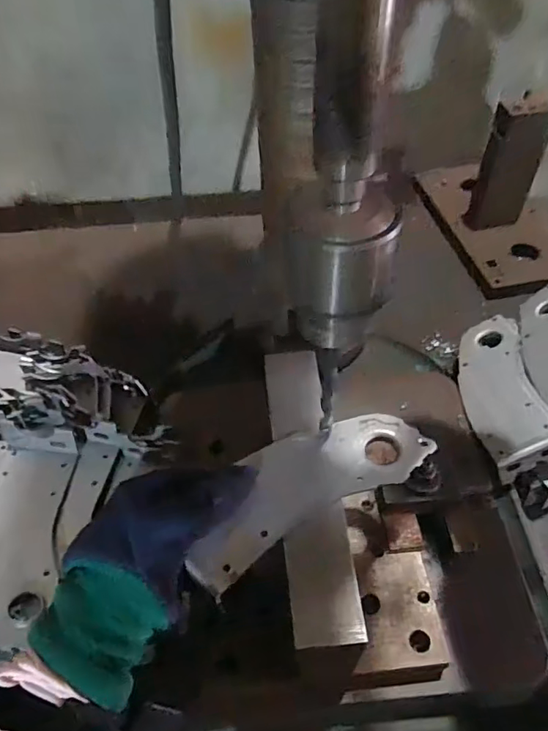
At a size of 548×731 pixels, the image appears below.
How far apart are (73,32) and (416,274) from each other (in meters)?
0.80

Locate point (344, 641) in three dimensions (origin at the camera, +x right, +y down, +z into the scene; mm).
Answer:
(39, 150, 264)

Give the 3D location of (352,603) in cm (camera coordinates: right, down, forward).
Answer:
(4.4, 13.4, 27.6)

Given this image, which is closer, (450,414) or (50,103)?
(450,414)

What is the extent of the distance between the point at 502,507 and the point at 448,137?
97.2 cm

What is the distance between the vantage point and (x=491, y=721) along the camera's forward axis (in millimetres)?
357

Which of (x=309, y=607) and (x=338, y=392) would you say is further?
(x=338, y=392)

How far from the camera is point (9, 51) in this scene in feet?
3.50

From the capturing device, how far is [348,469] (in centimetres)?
33.5

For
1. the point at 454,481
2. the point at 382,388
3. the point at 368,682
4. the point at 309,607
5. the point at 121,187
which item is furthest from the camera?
the point at 121,187

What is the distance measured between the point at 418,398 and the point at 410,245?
32.1 centimetres

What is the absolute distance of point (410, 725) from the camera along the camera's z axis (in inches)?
14.50

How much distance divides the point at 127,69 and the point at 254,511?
106.8 cm

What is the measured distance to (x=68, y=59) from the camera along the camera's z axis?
3.591ft

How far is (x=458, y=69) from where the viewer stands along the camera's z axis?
113.7 centimetres

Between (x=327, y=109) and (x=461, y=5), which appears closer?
(x=327, y=109)

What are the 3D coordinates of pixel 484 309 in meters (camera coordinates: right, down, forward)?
(0.278, -0.067, 0.705)

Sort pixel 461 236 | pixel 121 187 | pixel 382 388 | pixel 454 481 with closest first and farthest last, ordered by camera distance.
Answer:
pixel 454 481 → pixel 382 388 → pixel 461 236 → pixel 121 187

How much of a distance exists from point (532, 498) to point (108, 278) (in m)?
0.58

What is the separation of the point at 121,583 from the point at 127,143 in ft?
3.71

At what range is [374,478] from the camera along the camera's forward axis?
1.083 ft

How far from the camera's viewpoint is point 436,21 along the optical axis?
1.07m

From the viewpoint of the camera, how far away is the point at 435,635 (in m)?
0.35
